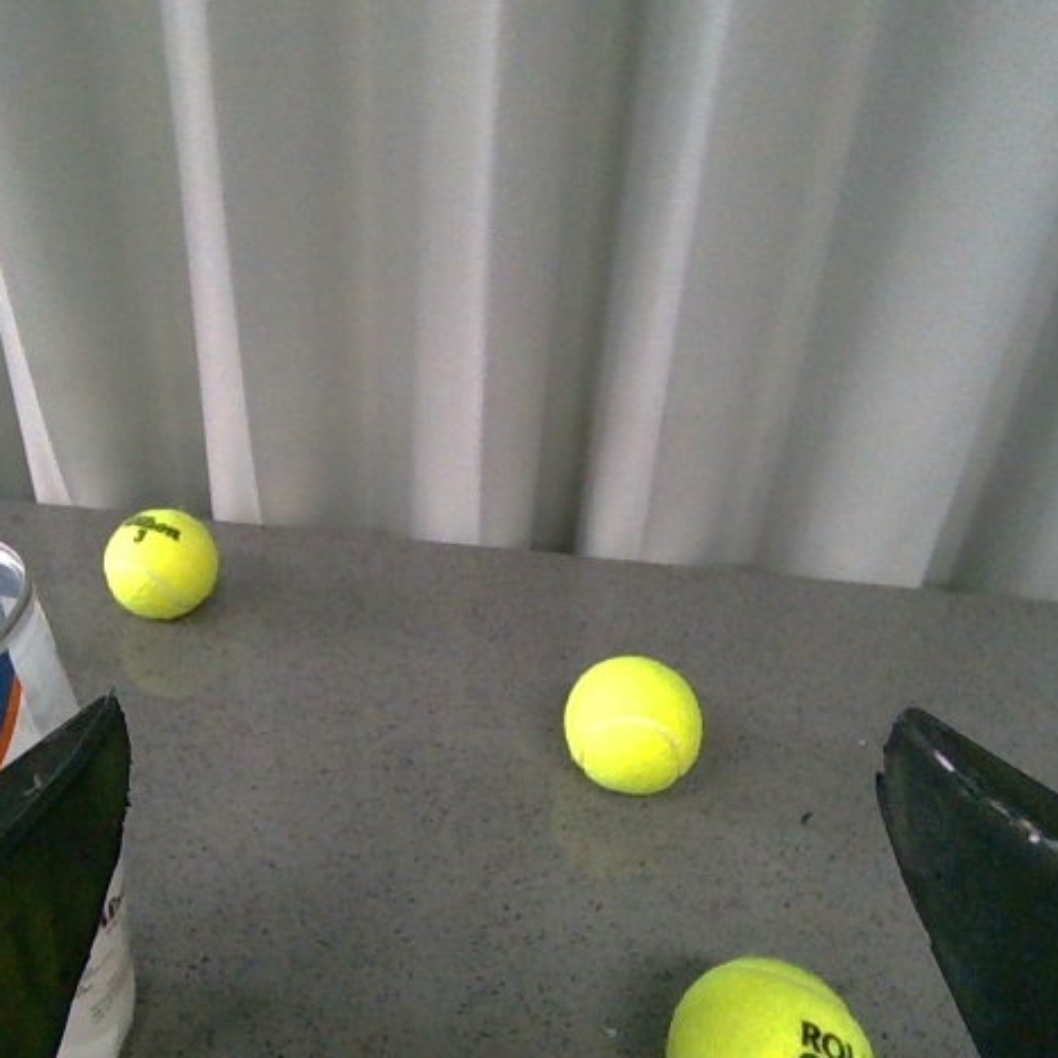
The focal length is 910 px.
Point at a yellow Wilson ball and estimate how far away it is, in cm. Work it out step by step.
Position in the image: (755, 1007)
Endpoints: (676, 1008), (848, 1008)
Size in pixels = 848 - 676 = 172 px
Physical size ≈ 5.8 cm
Distance from the camera = focal length * physical size / size in pixels = 910 * 5.8 / 172 = 30.7 cm
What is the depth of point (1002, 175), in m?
0.49
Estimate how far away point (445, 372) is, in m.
0.61
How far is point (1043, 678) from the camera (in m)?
0.55
